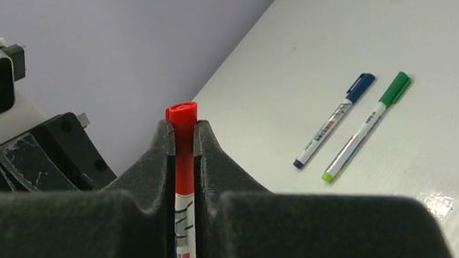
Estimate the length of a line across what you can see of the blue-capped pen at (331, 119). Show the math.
Real size ≈ 13.8 cm
Edge pixels: (295, 165), (369, 74)
Size in the image = sqrt((369 - 295)^2 + (165 - 74)^2) = 117 px
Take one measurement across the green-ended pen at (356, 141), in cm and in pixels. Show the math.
Real size ≈ 14.0 cm
Edge pixels: (327, 181), (406, 75)
Size in the image = sqrt((406 - 327)^2 + (181 - 75)^2) = 132 px
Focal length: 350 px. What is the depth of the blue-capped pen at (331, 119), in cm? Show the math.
Distance = focal length * real size / size in the image = 350 * 13.8 / 117 = 41.3 cm
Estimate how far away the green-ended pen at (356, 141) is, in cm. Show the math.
Distance = focal length * real size / size in the image = 350 * 14.0 / 132 = 37.1 cm
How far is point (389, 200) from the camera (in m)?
0.03
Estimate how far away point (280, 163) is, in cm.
43.7
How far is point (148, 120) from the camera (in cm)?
81.6
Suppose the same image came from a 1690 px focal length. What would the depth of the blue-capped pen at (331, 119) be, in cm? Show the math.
Distance = focal length * real size / size in the image = 1690 * 13.8 / 117 = 199.3 cm
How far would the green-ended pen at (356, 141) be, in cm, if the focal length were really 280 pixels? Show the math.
Distance = focal length * real size / size in the image = 280 * 14.0 / 132 = 29.7 cm
